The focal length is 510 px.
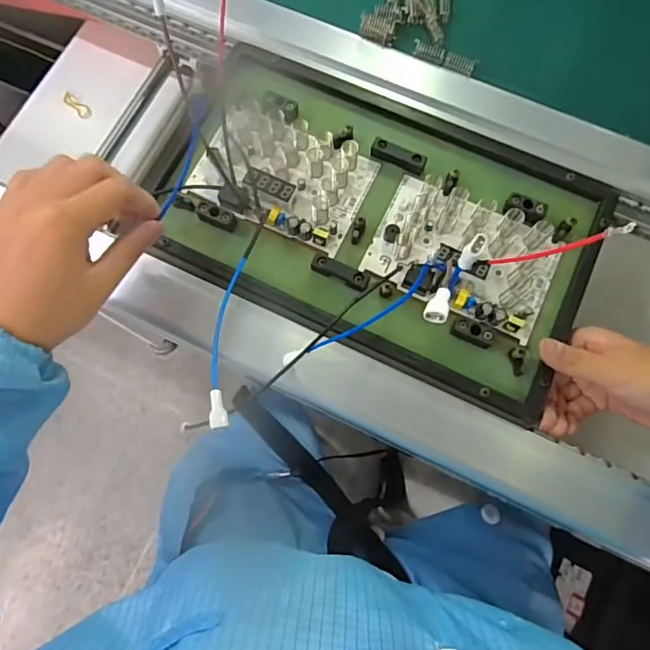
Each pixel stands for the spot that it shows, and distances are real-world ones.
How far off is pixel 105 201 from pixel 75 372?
0.972m

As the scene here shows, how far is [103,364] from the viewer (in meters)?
1.152

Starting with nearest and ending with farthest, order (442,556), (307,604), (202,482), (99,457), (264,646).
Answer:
(264,646) → (307,604) → (442,556) → (202,482) → (99,457)

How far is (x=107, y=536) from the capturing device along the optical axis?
1079 mm

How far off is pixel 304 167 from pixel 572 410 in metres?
0.279

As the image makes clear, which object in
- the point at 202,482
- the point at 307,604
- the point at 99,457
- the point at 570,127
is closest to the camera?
the point at 307,604

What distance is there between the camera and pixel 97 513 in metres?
1.094

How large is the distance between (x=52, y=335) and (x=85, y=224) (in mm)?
65

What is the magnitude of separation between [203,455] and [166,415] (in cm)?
58.4

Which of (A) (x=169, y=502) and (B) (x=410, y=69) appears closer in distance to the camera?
(B) (x=410, y=69)

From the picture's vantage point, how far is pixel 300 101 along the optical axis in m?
0.422

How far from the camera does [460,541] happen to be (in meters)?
0.496

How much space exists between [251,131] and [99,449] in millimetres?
935

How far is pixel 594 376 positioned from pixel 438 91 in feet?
0.858

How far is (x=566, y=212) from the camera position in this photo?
396 millimetres

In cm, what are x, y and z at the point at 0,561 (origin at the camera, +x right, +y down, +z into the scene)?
(-64.5, 46.8, 103.9)

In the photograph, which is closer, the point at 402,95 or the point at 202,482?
the point at 402,95

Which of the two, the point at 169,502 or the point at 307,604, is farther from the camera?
the point at 169,502

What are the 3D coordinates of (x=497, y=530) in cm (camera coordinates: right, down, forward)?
(17.2, 20.4, 52.3)

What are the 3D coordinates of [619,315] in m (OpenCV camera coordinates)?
(0.293, -0.010, 0.513)

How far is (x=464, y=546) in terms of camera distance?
0.493 m

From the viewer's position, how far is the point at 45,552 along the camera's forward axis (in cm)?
105.8

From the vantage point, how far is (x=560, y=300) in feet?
1.267
